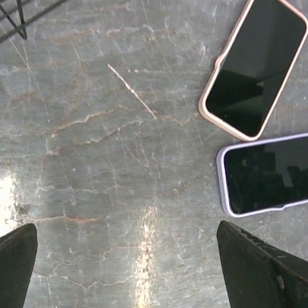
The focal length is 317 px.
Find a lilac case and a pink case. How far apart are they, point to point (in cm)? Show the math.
Lilac case: at (280, 172), depth ~ 34.0 cm
Pink case: at (254, 64), depth ~ 32.8 cm
Offset in the image plane ~ 11.7 cm
Depth offset = 34.0 - 32.8 = 1.2 cm
Distance = sqrt(offset in the image plane**2 + depth offset**2) = sqrt(11.7**2 + 1.2**2) = 11.8 cm
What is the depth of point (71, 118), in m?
0.301
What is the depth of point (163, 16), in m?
0.316
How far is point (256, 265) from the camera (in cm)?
10.6
